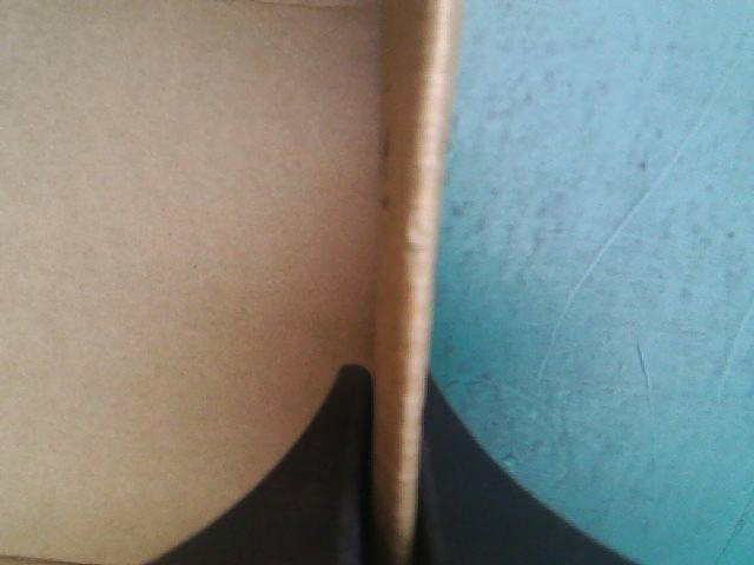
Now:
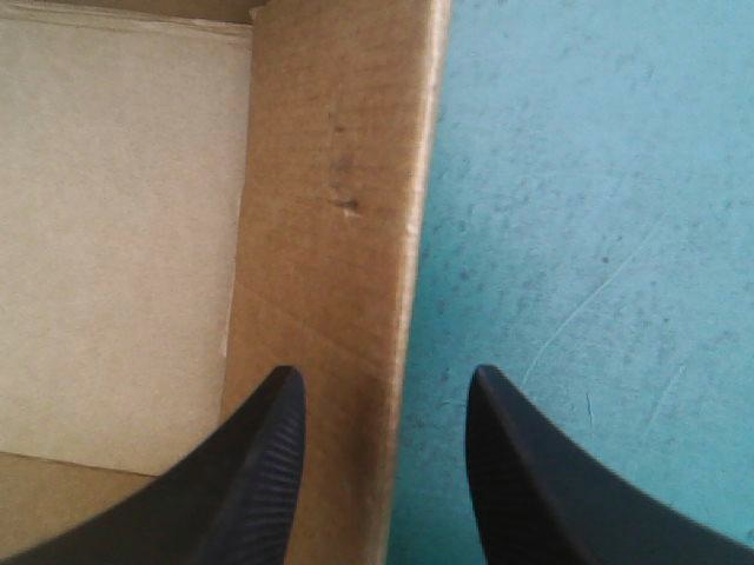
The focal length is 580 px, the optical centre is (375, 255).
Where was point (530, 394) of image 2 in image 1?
[563, 356]
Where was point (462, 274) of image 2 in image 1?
[454, 210]
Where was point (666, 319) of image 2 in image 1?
[730, 234]
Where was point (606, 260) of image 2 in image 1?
[643, 166]
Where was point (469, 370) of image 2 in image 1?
[479, 334]
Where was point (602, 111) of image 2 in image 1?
out of view
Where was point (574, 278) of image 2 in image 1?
[604, 195]
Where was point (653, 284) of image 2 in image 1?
[709, 190]
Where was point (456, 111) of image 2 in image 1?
out of view
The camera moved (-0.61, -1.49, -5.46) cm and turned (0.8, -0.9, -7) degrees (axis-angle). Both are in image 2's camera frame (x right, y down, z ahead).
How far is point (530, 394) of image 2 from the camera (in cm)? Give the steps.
Match in image 1: (563, 356)
Lens distortion: small
Without the rotation = (563, 356) rotated by (-0.8, 0.9, 7) degrees = (559, 388)
Disparity in x = 559 - 530 = 29 px
Pixels from centre = 559 - 375 = 184 px
Depth = (focal length × move right - pixels from centre × move ahead) / disparity = (580 × (-0.61) - 184 × (-5.46)) / 29 = (-353.8 - (-1004.64)) / 29 = 650.84 / 29 = 22.4 cm
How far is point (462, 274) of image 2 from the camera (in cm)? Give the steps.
Match in image 1: (454, 210)
Lens distortion: small
Without the rotation = (454, 210) rotated by (-0.8, 0.9, 7) degrees = (468, 229)
Disparity in y = 229 - 274 = -45 px
Pixels from centre = 229 - 255 = -26 px
Depth = (focal length × move down - pixels from centre × move ahead) / disparity = (580 × (-1.49) - (-26) × (-5.46)) / (-45) = (-864.2 - 141.96) / (-45) = -1006.16 / (-45) = 22.4 cm
